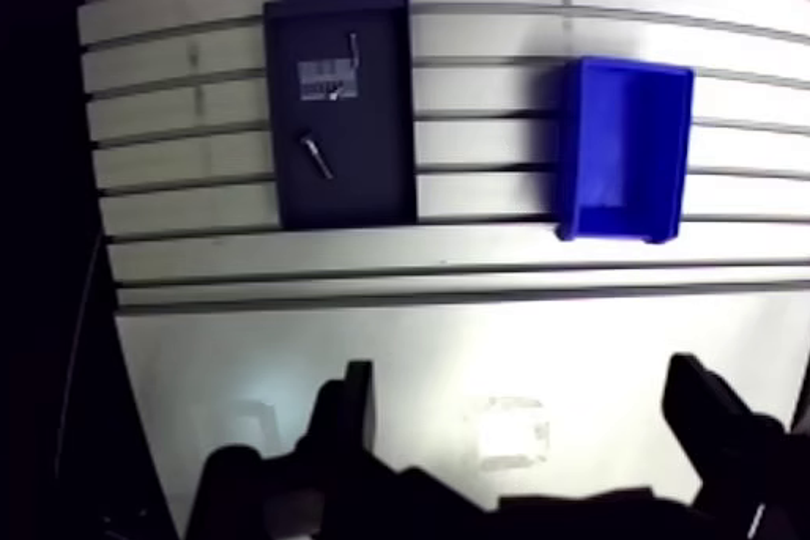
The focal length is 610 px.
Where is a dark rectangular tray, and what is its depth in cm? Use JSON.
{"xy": [358, 123], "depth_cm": 52.8}
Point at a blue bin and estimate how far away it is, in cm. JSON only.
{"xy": [627, 98], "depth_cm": 52.3}
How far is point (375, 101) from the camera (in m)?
0.520
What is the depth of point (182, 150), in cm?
53.7
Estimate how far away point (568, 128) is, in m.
0.506
